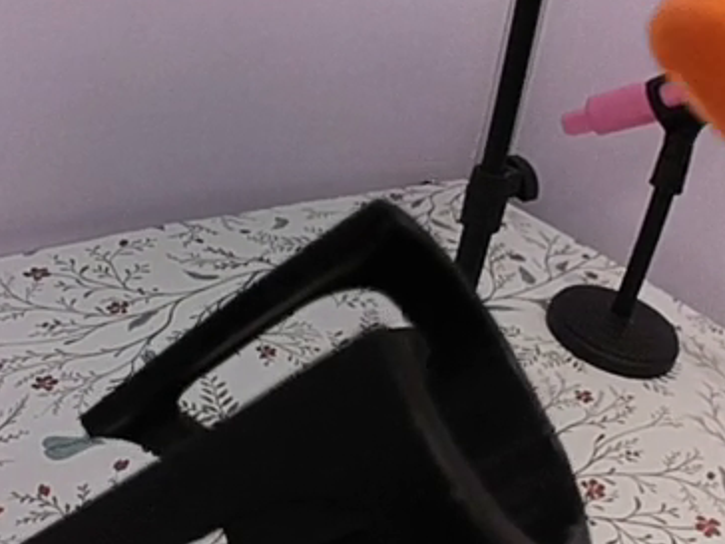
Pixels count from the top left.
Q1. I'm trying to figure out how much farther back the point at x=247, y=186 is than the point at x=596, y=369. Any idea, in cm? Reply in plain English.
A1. Along the optical axis, the point at x=247, y=186 lies beyond the point at x=596, y=369 by 14.2 centimetres.

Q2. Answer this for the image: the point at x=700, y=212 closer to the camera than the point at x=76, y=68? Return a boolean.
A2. false

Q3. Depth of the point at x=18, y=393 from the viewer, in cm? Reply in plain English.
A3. The point at x=18, y=393 sits 34.1 centimetres from the camera.

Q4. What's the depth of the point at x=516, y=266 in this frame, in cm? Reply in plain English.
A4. The z-distance from the camera to the point at x=516, y=266 is 60.0 centimetres.

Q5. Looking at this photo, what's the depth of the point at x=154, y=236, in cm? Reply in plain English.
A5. From the look of it, the point at x=154, y=236 is 52.5 centimetres from the camera.

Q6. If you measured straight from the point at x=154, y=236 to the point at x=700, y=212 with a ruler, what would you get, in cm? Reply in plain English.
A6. The estimated distance from the point at x=700, y=212 to the point at x=154, y=236 is 51.6 centimetres.

